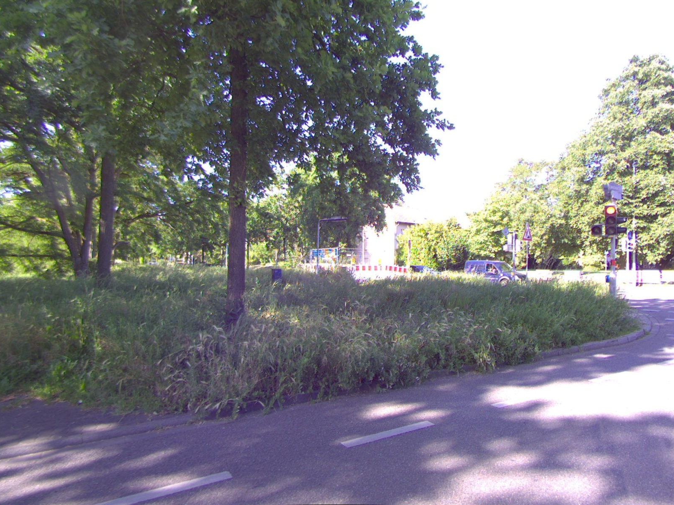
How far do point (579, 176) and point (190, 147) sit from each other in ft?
105

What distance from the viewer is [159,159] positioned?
348 inches

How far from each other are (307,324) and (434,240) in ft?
144

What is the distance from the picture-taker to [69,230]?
23.8 m

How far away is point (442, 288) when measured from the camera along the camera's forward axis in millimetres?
10249

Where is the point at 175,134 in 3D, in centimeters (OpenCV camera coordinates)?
(-155, -109, 399)

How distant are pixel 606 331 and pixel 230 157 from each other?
8.03m

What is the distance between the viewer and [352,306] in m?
7.40

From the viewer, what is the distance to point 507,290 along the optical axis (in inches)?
389

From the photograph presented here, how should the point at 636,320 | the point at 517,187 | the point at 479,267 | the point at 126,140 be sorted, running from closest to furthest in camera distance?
the point at 126,140 < the point at 636,320 < the point at 479,267 < the point at 517,187

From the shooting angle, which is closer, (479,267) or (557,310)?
(557,310)

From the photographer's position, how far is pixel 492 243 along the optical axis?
41121mm

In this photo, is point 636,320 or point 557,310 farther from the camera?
point 636,320

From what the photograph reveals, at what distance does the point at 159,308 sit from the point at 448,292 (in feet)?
19.8

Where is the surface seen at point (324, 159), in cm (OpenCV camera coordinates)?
(-24, -176, 818)

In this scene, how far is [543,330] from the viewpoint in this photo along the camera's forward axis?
23.2ft

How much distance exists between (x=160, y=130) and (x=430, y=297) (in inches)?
257

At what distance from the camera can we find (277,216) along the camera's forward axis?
40160 mm

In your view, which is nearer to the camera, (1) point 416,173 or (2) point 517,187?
(1) point 416,173

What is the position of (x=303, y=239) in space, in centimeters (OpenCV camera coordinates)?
(-282, -108, 3526)

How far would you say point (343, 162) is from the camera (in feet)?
29.0

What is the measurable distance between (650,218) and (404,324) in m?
31.7

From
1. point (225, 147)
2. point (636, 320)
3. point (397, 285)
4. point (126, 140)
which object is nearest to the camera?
point (225, 147)
